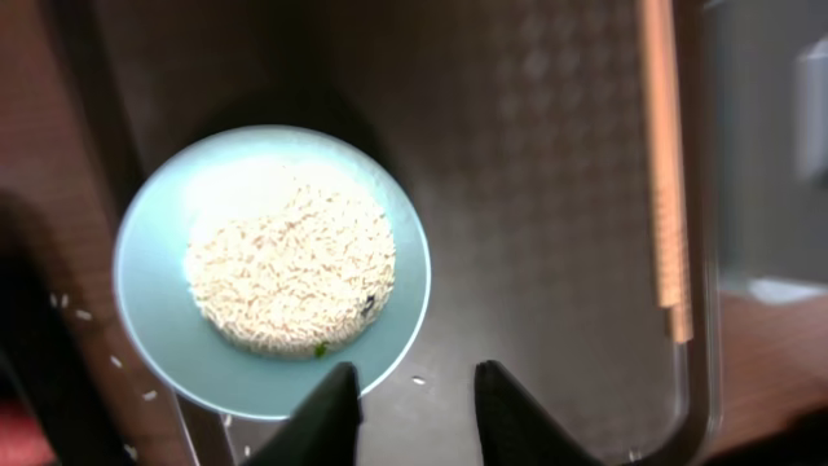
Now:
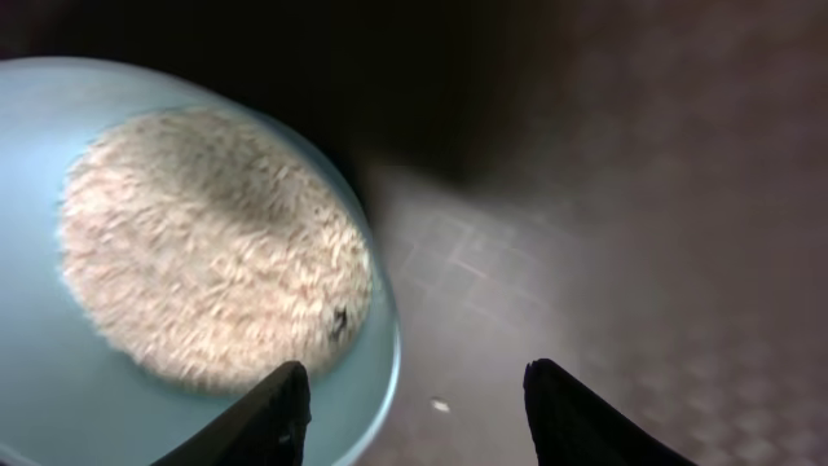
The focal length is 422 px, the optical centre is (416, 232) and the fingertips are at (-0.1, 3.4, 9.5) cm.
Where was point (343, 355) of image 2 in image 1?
[368, 326]
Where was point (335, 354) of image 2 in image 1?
[363, 325]
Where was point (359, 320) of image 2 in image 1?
[382, 302]
